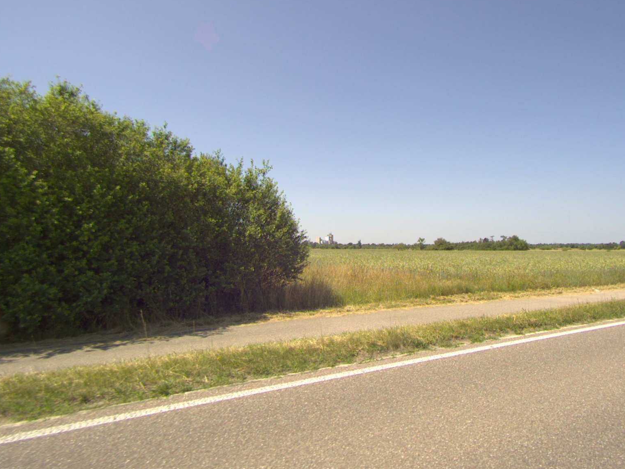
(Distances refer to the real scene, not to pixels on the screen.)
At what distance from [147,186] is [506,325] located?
26.9ft

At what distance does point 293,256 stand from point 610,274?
62.7 ft

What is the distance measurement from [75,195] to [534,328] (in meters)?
9.14

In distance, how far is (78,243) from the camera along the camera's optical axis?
8.35 meters

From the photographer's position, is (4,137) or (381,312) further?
(381,312)

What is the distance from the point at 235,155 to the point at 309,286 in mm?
4545

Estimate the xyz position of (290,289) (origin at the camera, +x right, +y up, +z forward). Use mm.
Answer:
(-692, -1642, 12507)

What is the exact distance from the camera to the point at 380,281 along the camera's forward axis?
45.5ft

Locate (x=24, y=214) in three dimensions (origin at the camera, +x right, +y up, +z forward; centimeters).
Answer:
(-572, 38, 808)

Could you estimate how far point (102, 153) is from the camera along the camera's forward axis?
977 centimetres

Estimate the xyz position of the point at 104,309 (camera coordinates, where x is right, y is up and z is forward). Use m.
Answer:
(-4.95, -1.70, 9.62)

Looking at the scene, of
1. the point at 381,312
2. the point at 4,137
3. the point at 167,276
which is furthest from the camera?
the point at 381,312

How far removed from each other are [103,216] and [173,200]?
2.35 metres

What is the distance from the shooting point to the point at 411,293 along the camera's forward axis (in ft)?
47.5

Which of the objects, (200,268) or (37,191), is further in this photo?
(200,268)

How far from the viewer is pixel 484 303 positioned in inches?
507

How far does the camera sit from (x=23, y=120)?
8416mm

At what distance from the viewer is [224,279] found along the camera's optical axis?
430 inches

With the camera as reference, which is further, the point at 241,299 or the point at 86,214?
the point at 241,299

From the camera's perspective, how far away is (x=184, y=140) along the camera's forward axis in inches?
437

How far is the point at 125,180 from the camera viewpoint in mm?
9381

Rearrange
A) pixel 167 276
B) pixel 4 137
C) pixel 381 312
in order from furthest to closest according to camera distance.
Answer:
pixel 381 312 → pixel 167 276 → pixel 4 137

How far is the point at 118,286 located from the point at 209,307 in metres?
2.47
